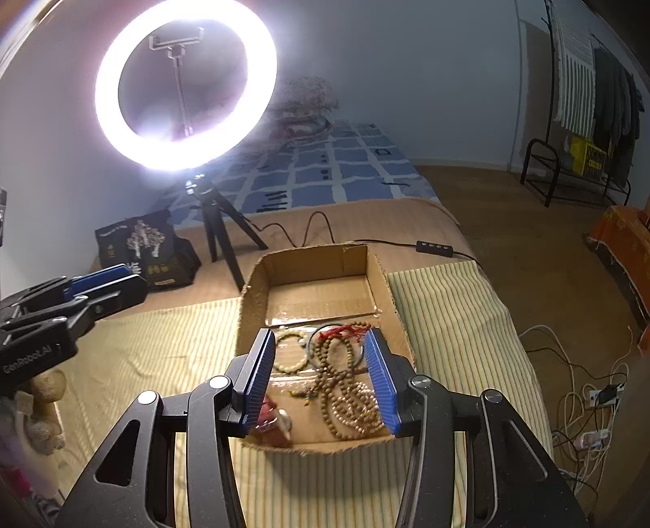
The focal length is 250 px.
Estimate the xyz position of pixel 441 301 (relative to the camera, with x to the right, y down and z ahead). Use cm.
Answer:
(17.6, 4.5, 33.0)

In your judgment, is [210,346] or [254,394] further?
[210,346]

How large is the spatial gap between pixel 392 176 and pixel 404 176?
37mm

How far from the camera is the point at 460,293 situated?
1.095 feet

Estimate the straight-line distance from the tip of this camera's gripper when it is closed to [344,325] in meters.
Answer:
0.191

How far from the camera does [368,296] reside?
0.352m

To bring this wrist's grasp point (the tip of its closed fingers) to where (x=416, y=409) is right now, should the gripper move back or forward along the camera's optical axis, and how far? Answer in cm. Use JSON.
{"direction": "back", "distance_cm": 6.3}

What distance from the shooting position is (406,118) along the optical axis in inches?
51.60

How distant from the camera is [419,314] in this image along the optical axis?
32.3 cm

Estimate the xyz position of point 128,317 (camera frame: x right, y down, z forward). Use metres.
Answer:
(-0.375, 0.093, 0.379)

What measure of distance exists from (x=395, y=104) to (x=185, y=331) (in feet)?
5.215

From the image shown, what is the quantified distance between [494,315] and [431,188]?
0.432m

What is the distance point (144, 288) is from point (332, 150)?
3.145 ft

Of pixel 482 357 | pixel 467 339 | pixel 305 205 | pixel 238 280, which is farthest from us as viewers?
pixel 305 205

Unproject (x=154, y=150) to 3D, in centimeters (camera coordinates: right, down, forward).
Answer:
(-23.0, -16.7, 26.3)

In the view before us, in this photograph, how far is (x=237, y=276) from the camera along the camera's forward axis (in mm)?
401

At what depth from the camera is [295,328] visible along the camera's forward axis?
0.330 metres

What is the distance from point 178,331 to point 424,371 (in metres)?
0.365

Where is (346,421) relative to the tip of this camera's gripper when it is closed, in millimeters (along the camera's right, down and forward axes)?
(27, 125, 101)

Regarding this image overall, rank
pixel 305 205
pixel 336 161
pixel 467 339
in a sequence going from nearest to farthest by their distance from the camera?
pixel 467 339, pixel 305 205, pixel 336 161

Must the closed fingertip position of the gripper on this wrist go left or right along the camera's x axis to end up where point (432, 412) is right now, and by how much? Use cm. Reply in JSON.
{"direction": "right", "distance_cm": 3.1}

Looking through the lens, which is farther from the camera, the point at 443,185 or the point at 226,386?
the point at 443,185

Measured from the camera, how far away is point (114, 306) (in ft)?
0.358

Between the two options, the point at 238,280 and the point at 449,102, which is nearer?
the point at 238,280

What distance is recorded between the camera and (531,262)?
2.581 feet

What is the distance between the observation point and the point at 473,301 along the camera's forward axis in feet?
1.050

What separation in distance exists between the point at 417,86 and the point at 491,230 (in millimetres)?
984
